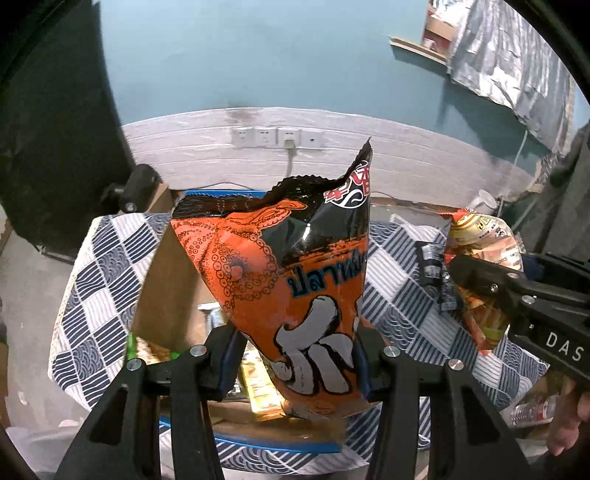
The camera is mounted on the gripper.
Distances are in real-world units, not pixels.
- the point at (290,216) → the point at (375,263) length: 13 in.
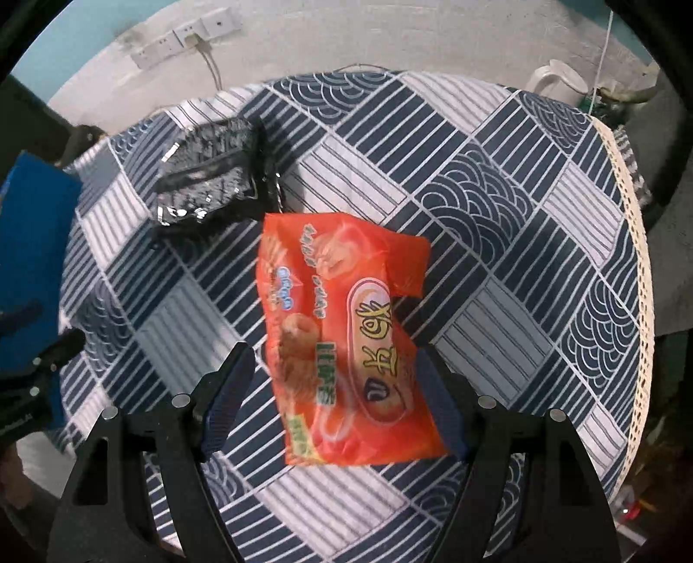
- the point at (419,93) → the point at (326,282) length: 6 in.
